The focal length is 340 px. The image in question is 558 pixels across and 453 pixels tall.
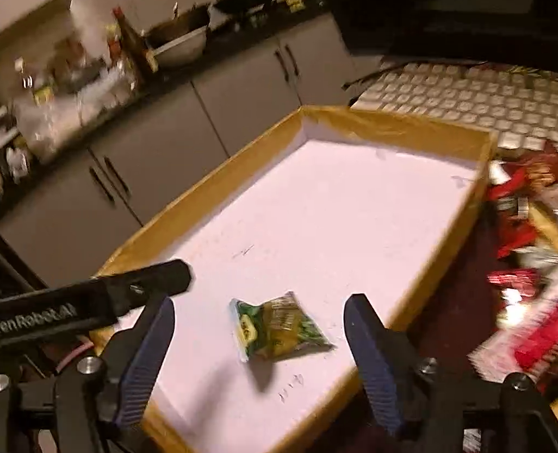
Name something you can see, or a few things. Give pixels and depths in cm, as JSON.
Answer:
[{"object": "white keyboard", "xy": [508, 106], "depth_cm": 25.6}, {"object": "green snack packet", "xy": [279, 326], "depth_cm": 19.0}, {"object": "tan box", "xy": [344, 234], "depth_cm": 25.8}]

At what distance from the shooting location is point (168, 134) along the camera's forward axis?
965 mm

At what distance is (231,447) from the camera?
0.521ft

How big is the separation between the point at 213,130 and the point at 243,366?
96.7 centimetres

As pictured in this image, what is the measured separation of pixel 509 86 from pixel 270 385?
35.2 cm

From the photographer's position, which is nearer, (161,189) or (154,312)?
(154,312)

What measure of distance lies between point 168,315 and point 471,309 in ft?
0.561

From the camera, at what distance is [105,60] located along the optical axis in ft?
3.558

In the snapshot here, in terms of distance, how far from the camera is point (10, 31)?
73.9 centimetres

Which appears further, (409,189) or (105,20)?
(105,20)

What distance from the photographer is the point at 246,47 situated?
3.349ft

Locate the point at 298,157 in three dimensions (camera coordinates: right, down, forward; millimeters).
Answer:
(22, -75, 364)

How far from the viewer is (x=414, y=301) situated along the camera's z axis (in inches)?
6.46

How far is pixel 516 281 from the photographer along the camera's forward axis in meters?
0.158

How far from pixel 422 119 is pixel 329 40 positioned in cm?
117.2

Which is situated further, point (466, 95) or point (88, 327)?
point (466, 95)

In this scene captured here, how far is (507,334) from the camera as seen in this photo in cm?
13.6

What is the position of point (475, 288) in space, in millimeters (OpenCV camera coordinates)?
(125, 41, 186)
